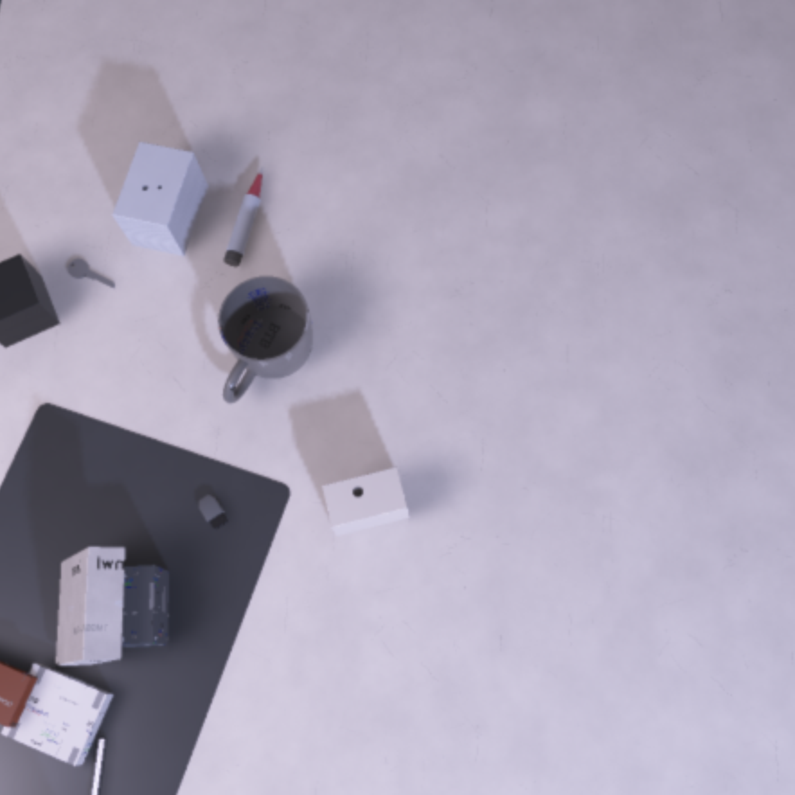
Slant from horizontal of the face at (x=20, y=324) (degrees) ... 90
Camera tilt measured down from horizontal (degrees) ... 74
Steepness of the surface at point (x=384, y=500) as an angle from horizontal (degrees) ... 0
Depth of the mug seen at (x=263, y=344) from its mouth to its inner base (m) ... 0.063
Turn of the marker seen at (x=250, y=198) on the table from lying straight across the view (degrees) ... 76
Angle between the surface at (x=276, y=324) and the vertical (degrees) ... 90
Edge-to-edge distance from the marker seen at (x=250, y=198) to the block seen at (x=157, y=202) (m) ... 0.042
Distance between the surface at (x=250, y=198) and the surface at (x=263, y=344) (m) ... 0.148
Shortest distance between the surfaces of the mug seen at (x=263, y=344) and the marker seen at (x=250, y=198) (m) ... 0.047
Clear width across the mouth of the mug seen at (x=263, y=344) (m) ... 0.077
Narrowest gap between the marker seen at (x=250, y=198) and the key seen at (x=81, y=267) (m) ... 0.108
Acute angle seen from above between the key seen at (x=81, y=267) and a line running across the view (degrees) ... 28
